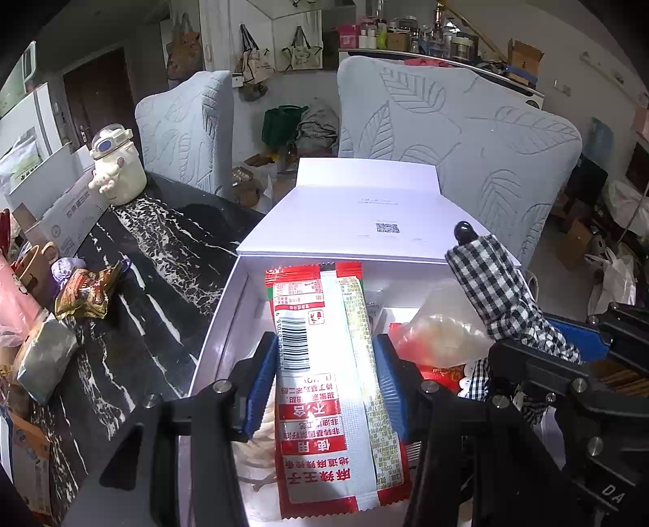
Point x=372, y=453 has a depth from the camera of 86 mm.
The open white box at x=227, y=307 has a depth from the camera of 151 mm.
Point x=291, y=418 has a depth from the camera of 95 mm.
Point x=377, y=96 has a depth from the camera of 340 mm.
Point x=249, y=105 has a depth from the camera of 1526 mm.
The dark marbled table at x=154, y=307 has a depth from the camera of 209 mm.
